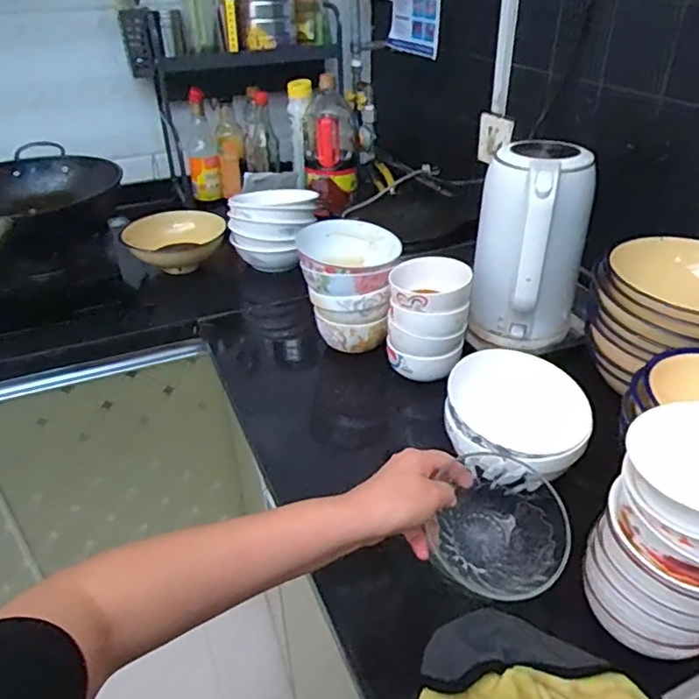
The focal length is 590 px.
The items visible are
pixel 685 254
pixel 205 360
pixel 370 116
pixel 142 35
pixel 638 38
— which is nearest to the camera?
pixel 685 254

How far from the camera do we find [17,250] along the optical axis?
1000 mm

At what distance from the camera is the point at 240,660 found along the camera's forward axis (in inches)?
46.61

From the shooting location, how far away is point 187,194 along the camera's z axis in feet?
4.341

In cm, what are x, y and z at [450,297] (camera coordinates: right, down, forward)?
(12.7, -6.5, 74.2)

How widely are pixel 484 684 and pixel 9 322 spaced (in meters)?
1.033

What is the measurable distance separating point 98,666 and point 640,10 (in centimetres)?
93.2

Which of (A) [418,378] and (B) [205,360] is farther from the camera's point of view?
(B) [205,360]

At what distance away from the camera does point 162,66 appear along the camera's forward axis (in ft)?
3.982

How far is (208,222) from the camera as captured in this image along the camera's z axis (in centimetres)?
116.5

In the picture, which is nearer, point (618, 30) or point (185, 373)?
point (618, 30)

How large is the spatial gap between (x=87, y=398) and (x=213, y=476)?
0.335 m

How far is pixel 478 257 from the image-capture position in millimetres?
888

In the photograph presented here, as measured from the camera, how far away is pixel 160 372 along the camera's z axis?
1.030 metres

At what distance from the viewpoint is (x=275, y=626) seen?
3.878 ft

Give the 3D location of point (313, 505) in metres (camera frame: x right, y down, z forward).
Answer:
(-0.027, 0.115, 0.435)

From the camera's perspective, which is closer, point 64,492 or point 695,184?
point 695,184

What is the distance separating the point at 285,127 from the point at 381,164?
252 millimetres

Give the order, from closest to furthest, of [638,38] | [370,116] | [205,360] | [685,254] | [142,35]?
[685,254] < [638,38] < [205,360] < [142,35] < [370,116]

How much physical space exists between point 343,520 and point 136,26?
1162 mm

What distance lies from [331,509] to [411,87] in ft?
4.054

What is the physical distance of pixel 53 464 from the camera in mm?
1050

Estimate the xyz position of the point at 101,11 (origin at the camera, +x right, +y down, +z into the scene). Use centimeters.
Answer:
(-49.7, -67.5, 118.2)
